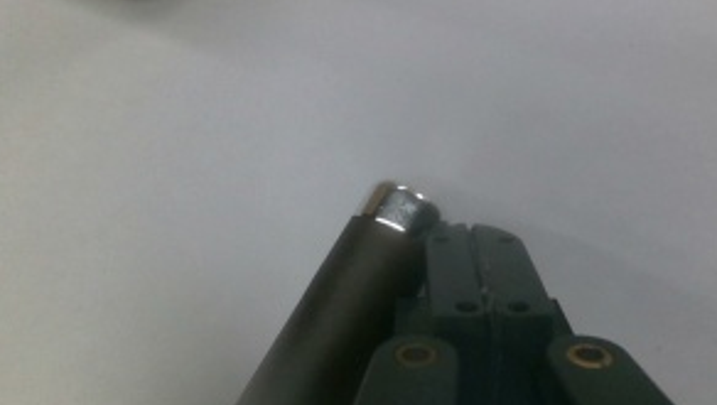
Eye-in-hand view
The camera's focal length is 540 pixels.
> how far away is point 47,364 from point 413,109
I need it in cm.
10.0
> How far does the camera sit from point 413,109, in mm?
135
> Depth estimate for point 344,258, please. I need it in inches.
3.4
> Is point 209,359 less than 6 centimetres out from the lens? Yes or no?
no
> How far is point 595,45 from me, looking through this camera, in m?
0.134
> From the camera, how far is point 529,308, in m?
0.070
